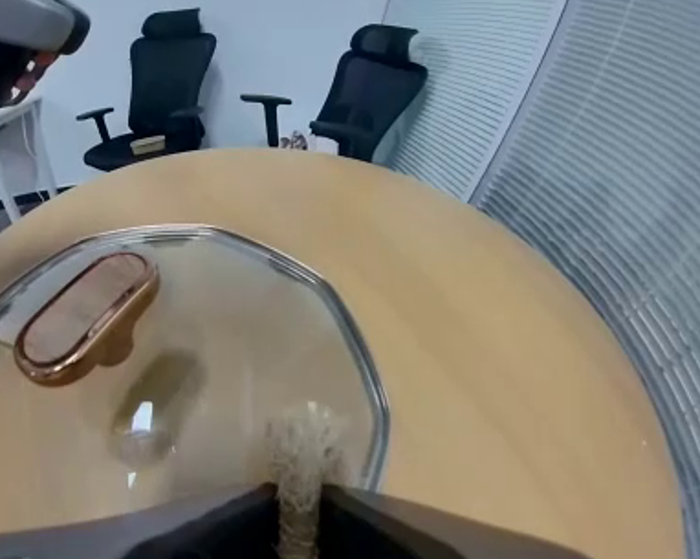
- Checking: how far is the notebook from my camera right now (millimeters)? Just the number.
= Not visible
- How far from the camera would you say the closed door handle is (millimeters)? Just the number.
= Can't see any closed door handle
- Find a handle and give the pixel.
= (87, 316)
